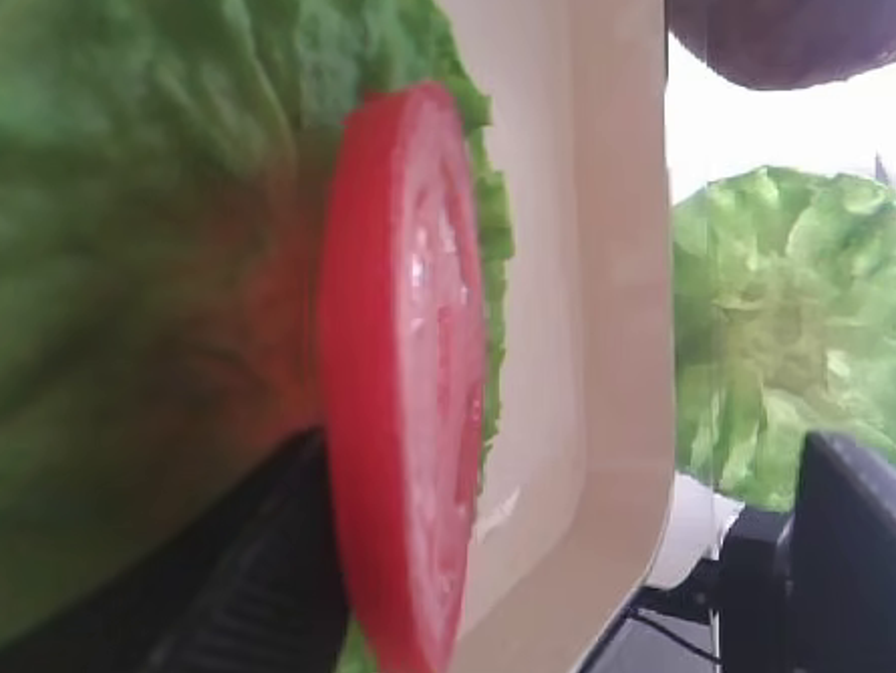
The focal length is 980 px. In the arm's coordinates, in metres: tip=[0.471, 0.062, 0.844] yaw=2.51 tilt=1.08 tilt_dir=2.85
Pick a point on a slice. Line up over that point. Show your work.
Slice: at (405, 408)
Where the gripper would land: (286, 422)
Error right in the picture ≈ -0.027 m (measured parallel to the ground, though from here the point appears right of the landing spot)
Error up in the picture ≈ 0.014 m
Picture right, in the arm's axes = (cos(yaw), sin(yaw)) = (cos(2.51), sin(2.51)) = (-0.807, 0.590)
Picture up, in the arm's axes = (-sin(yaw), cos(yaw)) = (-0.590, -0.807)
Move = error right · picture right + error up · picture up = -0.027 · (-0.807, 0.590) + 0.014 · (-0.590, -0.807) = (0.014, -0.027) m
Target = tip + move = (0.471, 0.062) + (0.014, -0.027) = (0.485, 0.035) m
Distance to move = √(0.014² + (-0.027)²) = 0.030 m
Already lined up (within 0.02 m)? 0.030 ≥ 0.02, so no
